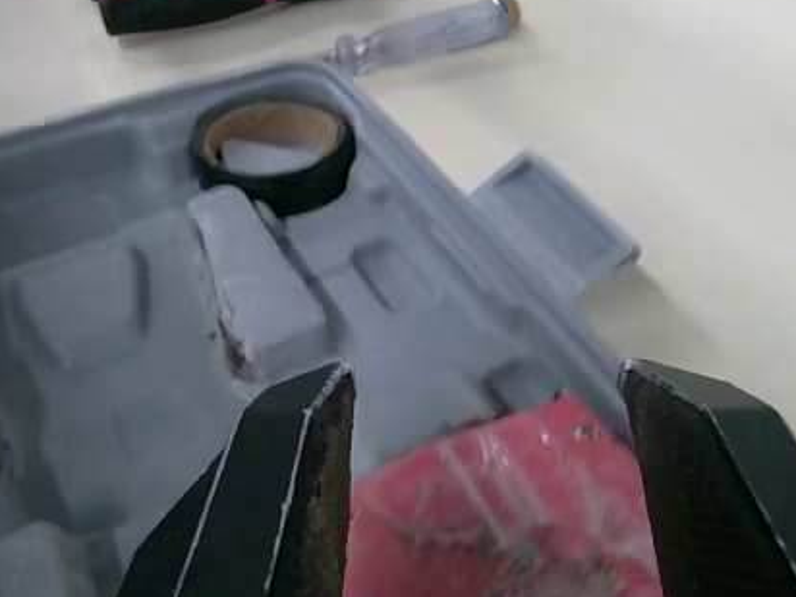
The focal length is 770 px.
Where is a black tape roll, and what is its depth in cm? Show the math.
Location: (292, 192)
Opposite edges: (194, 158), (354, 158)
Size in pixels = 354 - 194 = 160 px
Real size ~ 4.2 cm
Depth = focal length * real size / size in pixels = 770 * 4.2 / 160 = 20.2 cm
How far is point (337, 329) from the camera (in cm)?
17.3
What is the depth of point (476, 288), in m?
0.180
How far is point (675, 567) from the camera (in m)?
0.089
